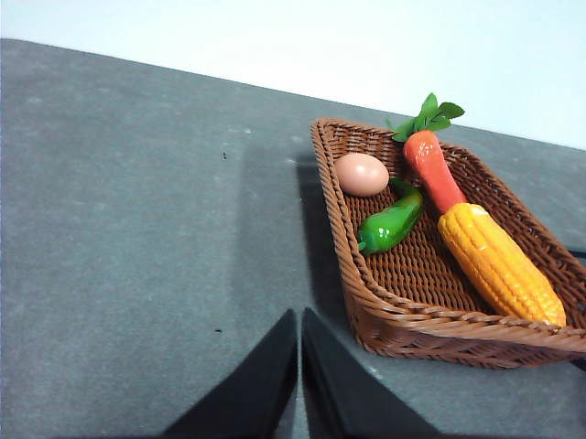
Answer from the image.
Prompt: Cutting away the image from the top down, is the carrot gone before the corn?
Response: yes

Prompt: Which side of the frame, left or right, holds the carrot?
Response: right

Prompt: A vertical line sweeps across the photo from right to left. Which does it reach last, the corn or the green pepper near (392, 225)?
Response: the green pepper

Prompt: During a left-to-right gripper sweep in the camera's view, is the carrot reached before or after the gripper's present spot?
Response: after

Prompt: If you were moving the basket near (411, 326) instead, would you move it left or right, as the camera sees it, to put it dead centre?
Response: left

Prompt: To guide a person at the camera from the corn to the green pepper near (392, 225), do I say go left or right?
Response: left

